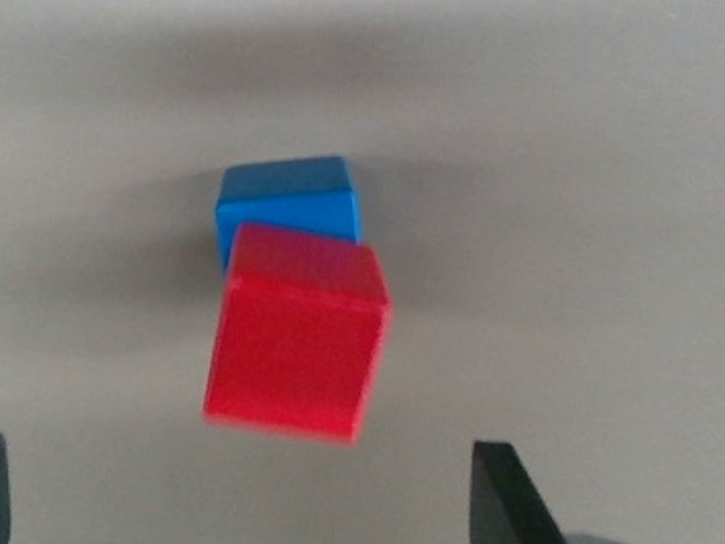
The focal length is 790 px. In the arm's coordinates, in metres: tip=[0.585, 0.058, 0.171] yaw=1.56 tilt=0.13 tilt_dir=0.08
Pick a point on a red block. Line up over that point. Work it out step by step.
Red block: pixel (304, 308)
Spot straight below the gripper: (257, 304)
Error right in the picture ≈ 0.014 m
Error up in the picture ≈ -0.002 m
Picture right, in the arm's axes = (cos(yaw), sin(yaw)) = (cos(1.56), sin(1.56)) = (0.011, 1.000)
Picture up, in the arm's axes = (-sin(yaw), cos(yaw)) = (-1.000, 0.011)
Move = error right * picture right + error up * picture up = 0.014 * (0.011, 1.000) + (-0.002) * (-1.000, 0.011) = (0.002, 0.014) m
Target = tip + move = (0.585, 0.058) + (0.002, 0.014) = (0.587, 0.072) m
Distance to move = sqrt(0.002^2 + 0.014^2) = 0.014 m
Lined up before moving (within 0.02 m)? 0.014 < 0.02, so yes
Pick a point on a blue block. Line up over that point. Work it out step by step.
Blue block: pixel (308, 196)
Spot straight below the gripper: (257, 304)
Error right in the picture ≈ 0.018 m
Error up in the picture ≈ 0.019 m
Picture right, in the arm's axes = (cos(yaw), sin(yaw)) = (cos(1.56), sin(1.56)) = (0.011, 1.000)
Picture up, in the arm's axes = (-sin(yaw), cos(yaw)) = (-1.000, 0.011)
Move = error right * picture right + error up * picture up = 0.018 * (0.011, 1.000) + 0.019 * (-1.000, 0.011) = (-0.019, 0.018) m
Target = tip + move = (0.585, 0.058) + (-0.019, 0.018) = (0.566, 0.076) m
Distance to move = sqrt((-0.019)^2 + 0.018^2) = 0.026 m
Lined up before moving (within 0.02 m)? 0.026 >= 0.02, so no
